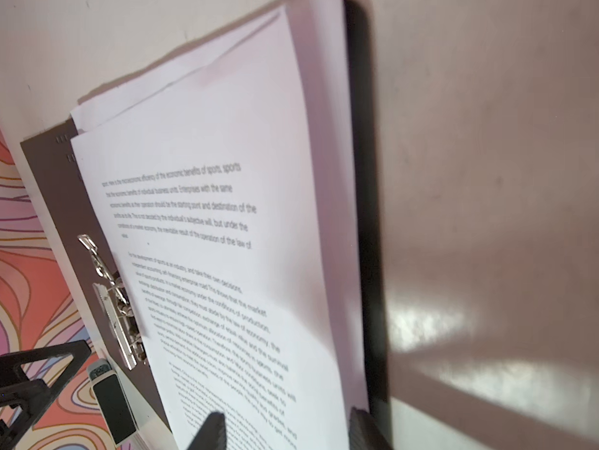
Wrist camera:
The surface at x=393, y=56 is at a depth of 6.7 centimeters.
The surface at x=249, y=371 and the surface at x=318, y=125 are 11.2 centimeters apart.
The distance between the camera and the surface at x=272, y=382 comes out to 13.6 centimeters.
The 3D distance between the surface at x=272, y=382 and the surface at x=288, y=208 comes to 7.9 centimeters.
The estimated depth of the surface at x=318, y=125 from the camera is 8.1 centimeters.
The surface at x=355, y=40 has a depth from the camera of 7.1 centimeters.
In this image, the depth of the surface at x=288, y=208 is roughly 9.6 centimeters.
